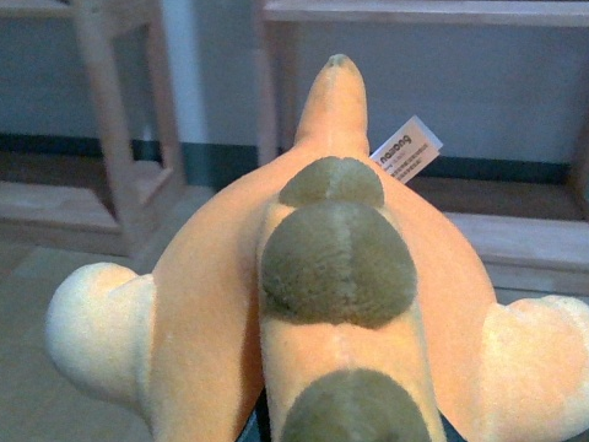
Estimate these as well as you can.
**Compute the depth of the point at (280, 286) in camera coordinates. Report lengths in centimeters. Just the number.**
7.1

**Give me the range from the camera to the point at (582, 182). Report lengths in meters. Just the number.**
1.063

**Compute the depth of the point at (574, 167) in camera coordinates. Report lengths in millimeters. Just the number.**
1120

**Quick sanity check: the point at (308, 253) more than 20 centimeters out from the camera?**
no

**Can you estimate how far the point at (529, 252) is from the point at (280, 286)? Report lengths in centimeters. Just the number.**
90.8

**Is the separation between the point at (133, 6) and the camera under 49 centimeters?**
no

